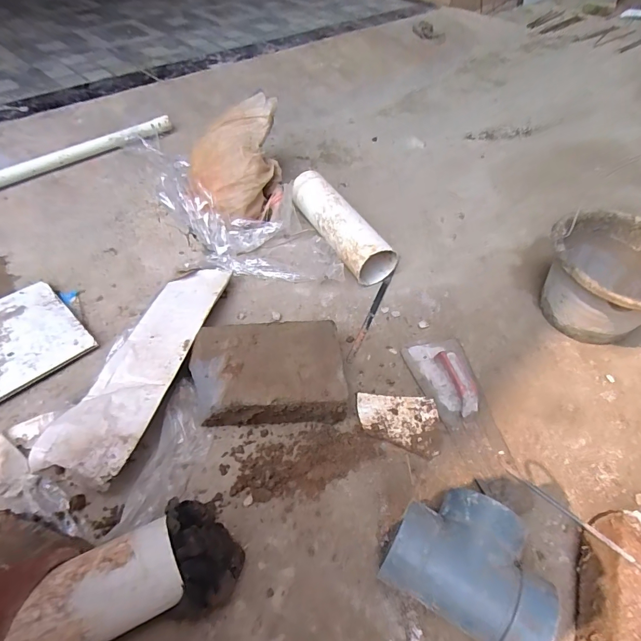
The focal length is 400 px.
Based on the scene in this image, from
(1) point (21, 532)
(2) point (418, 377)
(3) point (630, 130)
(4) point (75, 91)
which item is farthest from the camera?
(3) point (630, 130)

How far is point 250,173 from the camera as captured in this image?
87.6 cm

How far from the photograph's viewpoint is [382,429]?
599 mm

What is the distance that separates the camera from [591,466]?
1.902 ft

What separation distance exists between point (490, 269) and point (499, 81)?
1.076m

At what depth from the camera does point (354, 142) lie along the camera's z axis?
121.4 cm

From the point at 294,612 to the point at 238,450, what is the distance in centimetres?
21.0

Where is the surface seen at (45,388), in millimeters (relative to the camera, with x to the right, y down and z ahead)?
(-435, 107, 636)

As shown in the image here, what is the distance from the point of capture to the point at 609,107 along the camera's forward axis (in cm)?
143.3

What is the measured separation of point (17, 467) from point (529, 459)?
71.8cm

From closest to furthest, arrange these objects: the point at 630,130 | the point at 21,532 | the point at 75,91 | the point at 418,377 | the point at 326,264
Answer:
the point at 21,532 < the point at 418,377 < the point at 326,264 < the point at 75,91 < the point at 630,130

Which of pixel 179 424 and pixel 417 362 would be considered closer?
pixel 179 424

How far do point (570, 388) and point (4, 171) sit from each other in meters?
1.223

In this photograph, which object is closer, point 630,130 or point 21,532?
point 21,532

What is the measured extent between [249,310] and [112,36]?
135.6 cm

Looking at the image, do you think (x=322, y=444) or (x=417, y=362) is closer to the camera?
(x=322, y=444)

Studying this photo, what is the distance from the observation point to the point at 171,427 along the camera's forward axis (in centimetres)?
58.5

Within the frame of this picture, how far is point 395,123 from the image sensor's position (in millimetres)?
1305

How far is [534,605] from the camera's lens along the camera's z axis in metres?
0.397

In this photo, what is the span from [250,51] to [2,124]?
34.04 inches

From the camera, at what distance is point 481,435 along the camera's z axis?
0.600 m

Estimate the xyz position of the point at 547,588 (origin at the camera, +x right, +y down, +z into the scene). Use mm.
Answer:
(230, 272, 407)

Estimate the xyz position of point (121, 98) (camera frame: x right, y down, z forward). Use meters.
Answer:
(-0.576, -0.642, 1.163)
